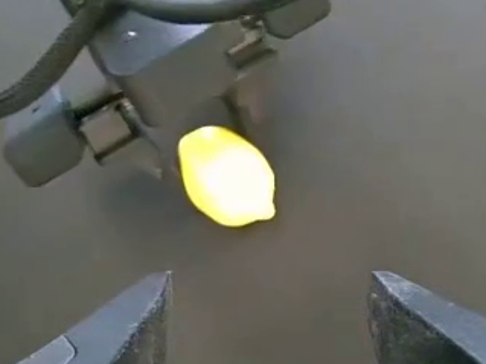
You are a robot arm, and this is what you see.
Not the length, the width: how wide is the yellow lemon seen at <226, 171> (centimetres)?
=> approximately 5.5 centimetres
